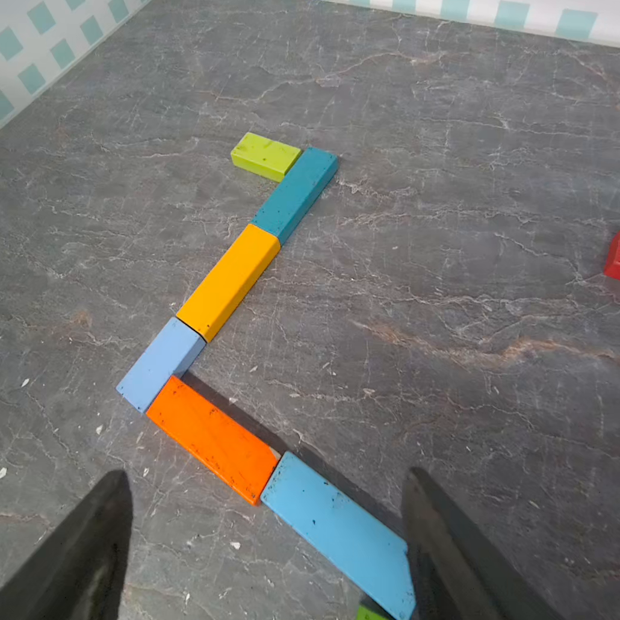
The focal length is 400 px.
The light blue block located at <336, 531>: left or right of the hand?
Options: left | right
right
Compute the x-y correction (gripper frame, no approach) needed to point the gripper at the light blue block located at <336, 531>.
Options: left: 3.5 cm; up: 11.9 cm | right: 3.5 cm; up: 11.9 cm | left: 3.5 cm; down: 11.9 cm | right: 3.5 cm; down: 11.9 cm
right: 3.5 cm; down: 11.9 cm
